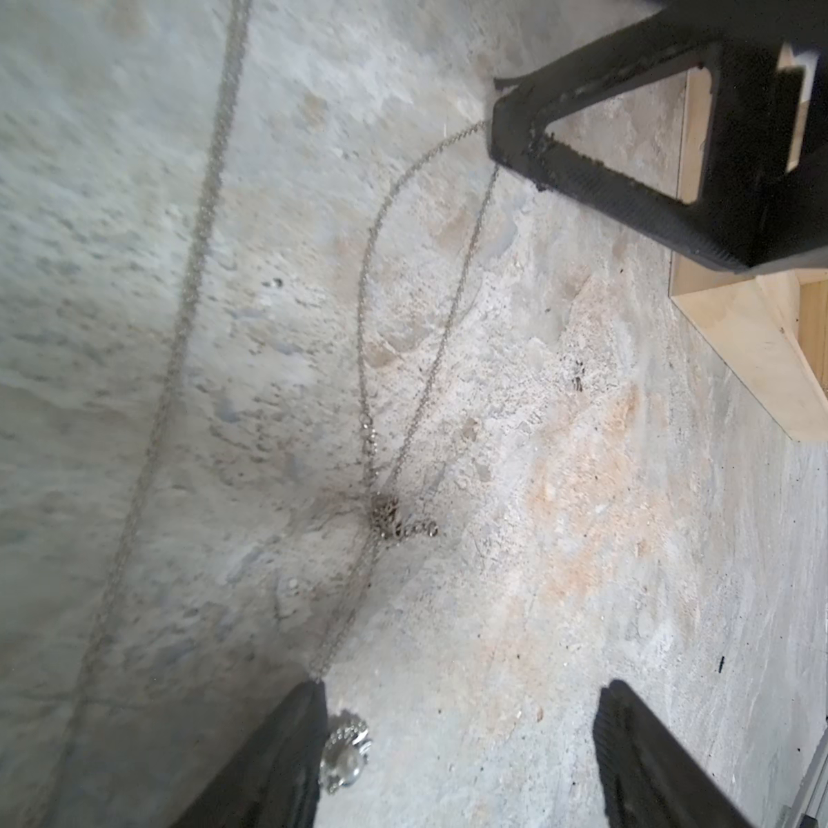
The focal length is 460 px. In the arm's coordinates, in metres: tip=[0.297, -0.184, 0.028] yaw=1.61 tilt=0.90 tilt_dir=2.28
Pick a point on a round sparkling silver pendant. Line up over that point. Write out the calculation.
Round sparkling silver pendant: at (344, 745)
Where the gripper would land: (390, 660)
Error right in the image ≈ -0.013 m
Error up in the image ≈ -0.015 m
Image right, in the arm's axes = (cos(yaw), sin(yaw)) = (cos(1.61), sin(1.61)) = (-0.039, 0.999)
Image up, in the arm's axes = (-sin(yaw), cos(yaw)) = (-0.999, -0.039)
Move = error right × image right + error up × image up = -0.013 × (-0.039, 0.999) + (-0.015) × (-0.999, -0.039) = (0.015, -0.012) m
New position = tip + move = (0.297, -0.184) + (0.015, -0.012) = (0.312, -0.196) m
Distance to move = √(0.015² + (-0.012)²) = 0.019 m
Lined up to begin with (within 0.02 m)? 0.019 < 0.02, so yes
